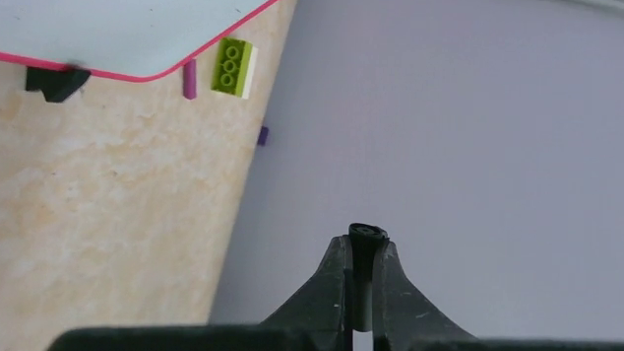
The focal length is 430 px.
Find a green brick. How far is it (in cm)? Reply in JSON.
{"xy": [237, 51], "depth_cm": 49.2}
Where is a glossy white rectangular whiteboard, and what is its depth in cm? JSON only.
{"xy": [119, 16], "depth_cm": 24.5}
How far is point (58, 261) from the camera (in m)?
0.33
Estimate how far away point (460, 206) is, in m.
0.72
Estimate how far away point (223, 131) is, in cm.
56.4
